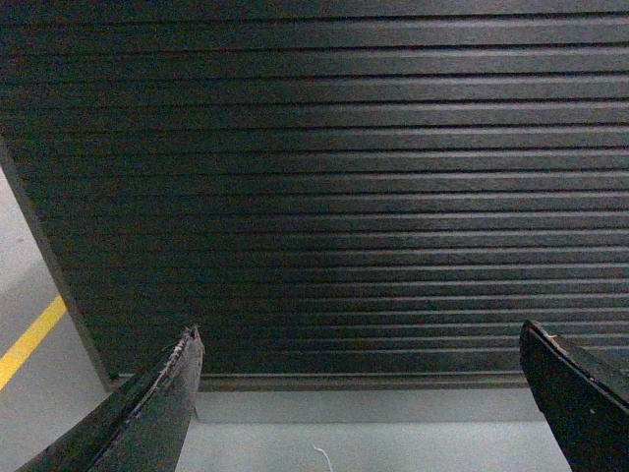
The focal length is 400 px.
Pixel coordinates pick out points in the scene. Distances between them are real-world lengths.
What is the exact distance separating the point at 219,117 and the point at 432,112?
0.668 feet

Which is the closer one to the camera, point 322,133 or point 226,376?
point 322,133

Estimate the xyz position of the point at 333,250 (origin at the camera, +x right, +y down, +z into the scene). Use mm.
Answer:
(10, 7, 453)

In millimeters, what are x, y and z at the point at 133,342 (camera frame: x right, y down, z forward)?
(-258, 133, 528)

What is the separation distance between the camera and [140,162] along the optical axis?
405 millimetres

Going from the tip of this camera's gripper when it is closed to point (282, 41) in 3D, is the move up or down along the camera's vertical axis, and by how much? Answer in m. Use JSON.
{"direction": "up", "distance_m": 0.199}

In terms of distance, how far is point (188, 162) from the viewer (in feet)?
1.323

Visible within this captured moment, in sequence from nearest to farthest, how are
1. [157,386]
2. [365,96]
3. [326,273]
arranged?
[157,386] < [365,96] < [326,273]

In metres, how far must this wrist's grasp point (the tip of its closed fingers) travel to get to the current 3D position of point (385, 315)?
0.414

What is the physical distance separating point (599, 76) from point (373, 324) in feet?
1.157

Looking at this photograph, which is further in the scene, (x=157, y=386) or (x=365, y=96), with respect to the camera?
(x=365, y=96)

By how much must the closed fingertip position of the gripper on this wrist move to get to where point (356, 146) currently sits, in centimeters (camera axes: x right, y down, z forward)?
(2.2, -11.9, 28.8)

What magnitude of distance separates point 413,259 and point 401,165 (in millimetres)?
116

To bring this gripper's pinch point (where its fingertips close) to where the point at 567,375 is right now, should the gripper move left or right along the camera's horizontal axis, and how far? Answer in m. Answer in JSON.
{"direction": "right", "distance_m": 0.041}

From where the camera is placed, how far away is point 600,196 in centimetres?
41.8

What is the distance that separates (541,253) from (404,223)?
167 mm

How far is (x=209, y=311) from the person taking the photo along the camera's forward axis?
0.497 metres

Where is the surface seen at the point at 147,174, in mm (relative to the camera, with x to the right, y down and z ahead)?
(-184, -72, 410)

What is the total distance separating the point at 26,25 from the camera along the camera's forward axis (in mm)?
340

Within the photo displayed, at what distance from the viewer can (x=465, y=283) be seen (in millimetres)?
477

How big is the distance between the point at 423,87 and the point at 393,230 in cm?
15.1

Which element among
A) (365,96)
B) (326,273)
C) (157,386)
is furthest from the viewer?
(326,273)

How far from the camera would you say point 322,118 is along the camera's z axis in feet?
1.237

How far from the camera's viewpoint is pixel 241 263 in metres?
0.462

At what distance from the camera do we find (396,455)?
0.597m

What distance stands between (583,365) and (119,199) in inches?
17.55
